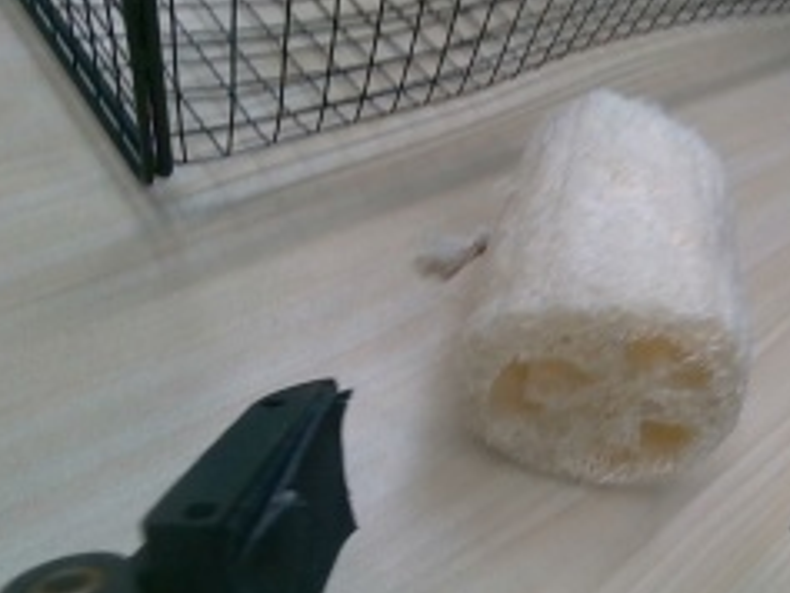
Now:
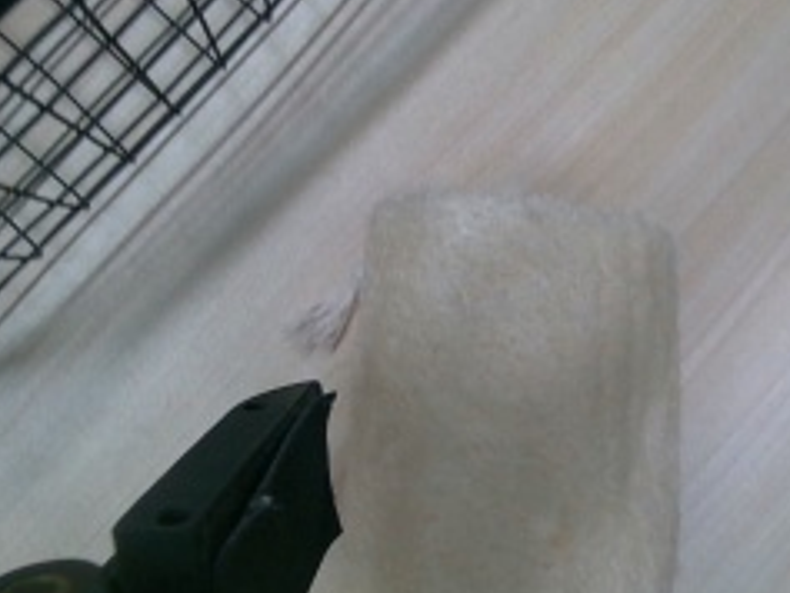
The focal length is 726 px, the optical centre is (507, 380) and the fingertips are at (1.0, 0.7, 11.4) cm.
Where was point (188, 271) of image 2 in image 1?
[356, 205]
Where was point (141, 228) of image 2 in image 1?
[332, 173]
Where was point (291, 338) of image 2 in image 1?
[416, 262]
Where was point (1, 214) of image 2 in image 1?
[280, 89]
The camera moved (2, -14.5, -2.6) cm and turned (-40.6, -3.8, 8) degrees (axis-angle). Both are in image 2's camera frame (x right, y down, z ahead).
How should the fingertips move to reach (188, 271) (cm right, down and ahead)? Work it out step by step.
Match in image 1: (356, 205)
Lens distortion: small
With the camera's turn undone = (356, 205) rotated by (40.6, 3.8, -8) degrees = (242, -563)
Shift in y = -563 - 271 = -834 px
Pixels from centre = -563 - 380 = -943 px
Depth = (focal length · move down - pixels from centre · move ahead) / shift = (726 · (-14.5) - (-943) · (-2.6)) / (-834) = (-10527 - 2451.8) / (-834) = -12978.8 / (-834) = 15.6 cm
Right of the camera = (x - centre x) · depth / focal length = (188 - 507) · 15.6 / 726 = -6.9 cm
Down from the camera = (y - centre y) · depth / focal length = (271 - 380) · 15.6 / 726 = -2.3 cm
Offset = (right, down, depth) - fingertips = (-6.9, -2.3, 15.6) - (1.0, 0.7, 11.4) = (-7.9, -3.0, 4.2) cm
Is that point where the fingertips would close? no
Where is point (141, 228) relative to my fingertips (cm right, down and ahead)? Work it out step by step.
Match in image 1: (332, 173)
Lens distortion: small
With the camera's turn undone = (332, 173) rotated by (40.6, 3.8, -8) degrees = (183, -637)
Shift in y = -637 - 228 = -865 px
Pixels from centre = -637 - 380 = -1017 px
Depth = (focal length · move down - pixels from centre · move ahead) / shift = (726 · (-14.5) - (-1017) · (-2.6)) / (-865) = (-10527 - 2644.2) / (-865) = -13171.2 / (-865) = 15.2 cm
Right of the camera = (x - centre x) · depth / focal length = (141 - 507) · 15.2 / 726 = -7.7 cm
Down from the camera = (y - centre y) · depth / focal length = (228 - 380) · 15.2 / 726 = -3.2 cm
Offset = (right, down, depth) - fingertips = (-7.7, -3.2, 15.2) - (1.0, 0.7, 11.4) = (-8.7, -3.9, 3.8) cm
Is that point where the fingertips would close? no
